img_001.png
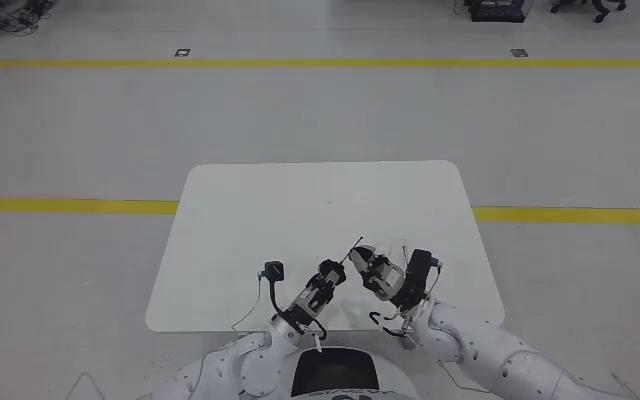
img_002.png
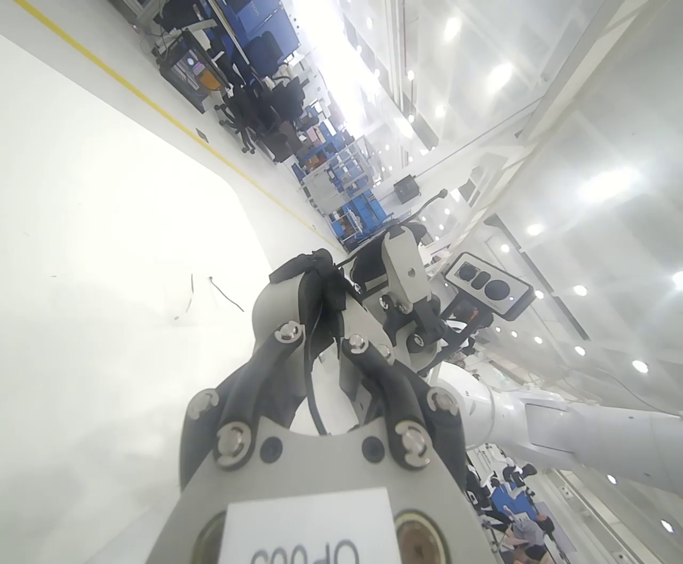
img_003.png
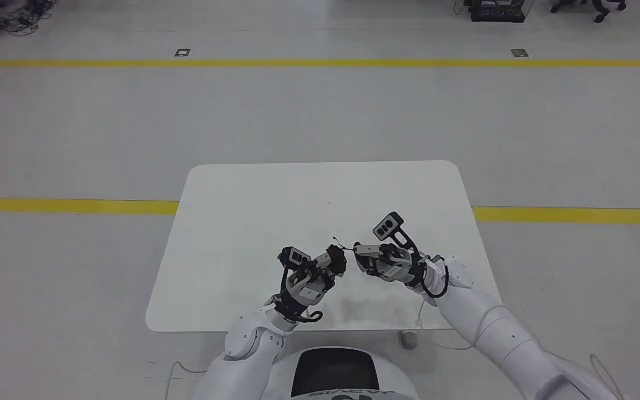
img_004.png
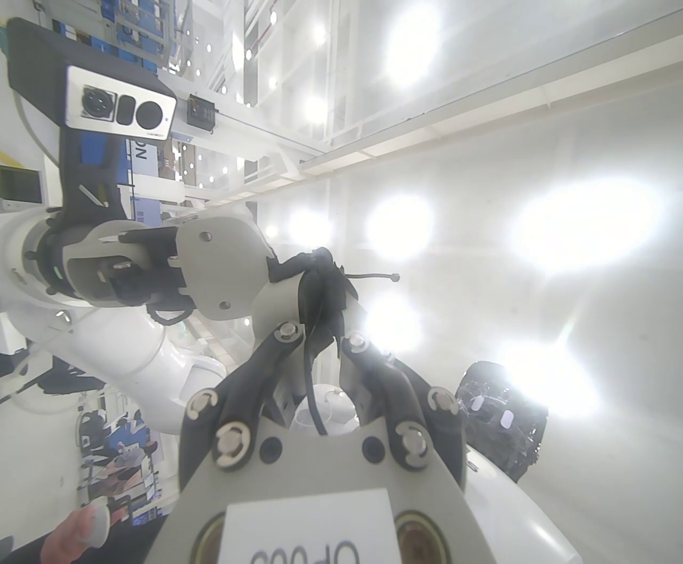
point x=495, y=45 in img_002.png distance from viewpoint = 3.7 meters
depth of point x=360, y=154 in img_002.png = 5.4 meters
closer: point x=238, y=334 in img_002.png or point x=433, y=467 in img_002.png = point x=433, y=467 in img_002.png
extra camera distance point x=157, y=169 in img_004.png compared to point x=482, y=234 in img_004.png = 1.6 meters
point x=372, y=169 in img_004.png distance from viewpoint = 4.7 meters
